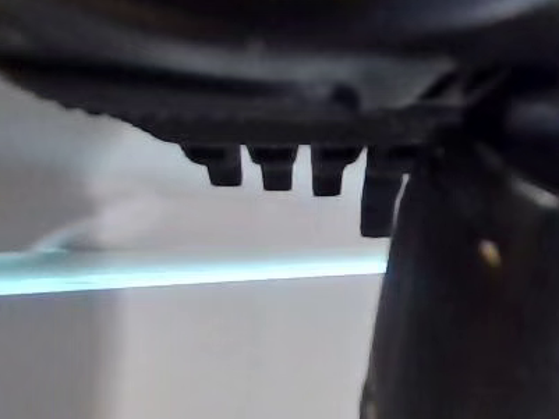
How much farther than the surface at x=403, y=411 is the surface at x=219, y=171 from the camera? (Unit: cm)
9.3 cm
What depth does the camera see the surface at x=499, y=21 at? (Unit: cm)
4.5 cm
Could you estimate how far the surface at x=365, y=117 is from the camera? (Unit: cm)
6.2 cm
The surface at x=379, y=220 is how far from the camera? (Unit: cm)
13.1 cm
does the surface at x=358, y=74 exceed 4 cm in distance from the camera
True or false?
true
